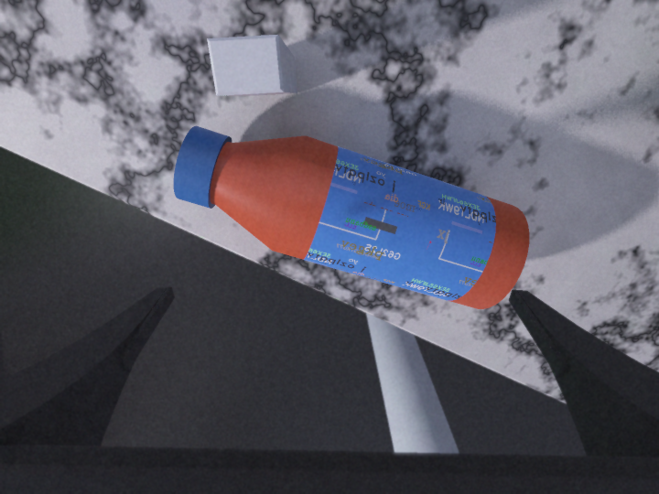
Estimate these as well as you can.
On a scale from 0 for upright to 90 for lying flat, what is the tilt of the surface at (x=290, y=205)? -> 83 degrees.
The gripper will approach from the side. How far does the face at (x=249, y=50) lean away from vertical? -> 90 degrees.
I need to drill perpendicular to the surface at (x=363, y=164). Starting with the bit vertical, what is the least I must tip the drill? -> 69 degrees.
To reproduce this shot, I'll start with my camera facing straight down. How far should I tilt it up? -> 23 degrees.
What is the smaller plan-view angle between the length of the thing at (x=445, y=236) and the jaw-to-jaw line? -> 19 degrees.
